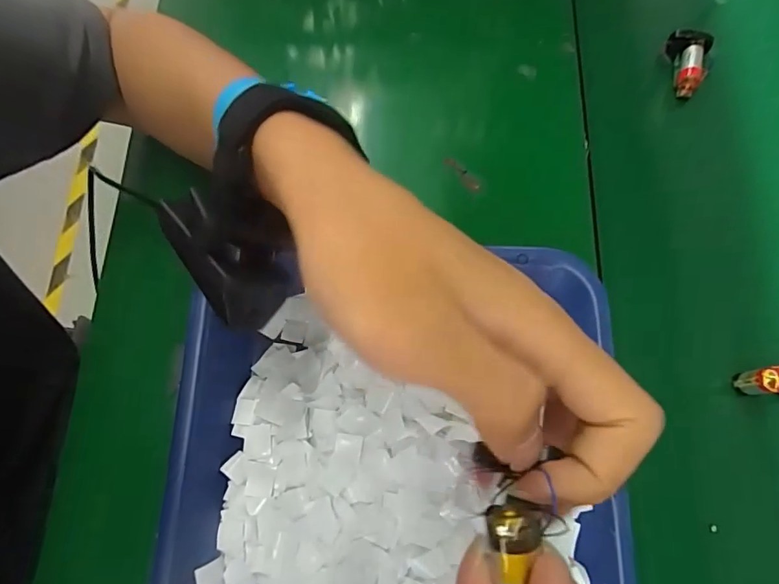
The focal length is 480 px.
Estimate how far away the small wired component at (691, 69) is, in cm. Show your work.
Edges: (692, 29), (676, 99)
Actual size ≈ 5.7 cm
Size in pixels = √((692 - 676)² + (99 - 29)²) = 72 px
Depth = focal length × actual size / size in pixels = 480 × 5.7 / 72 = 38.0 cm
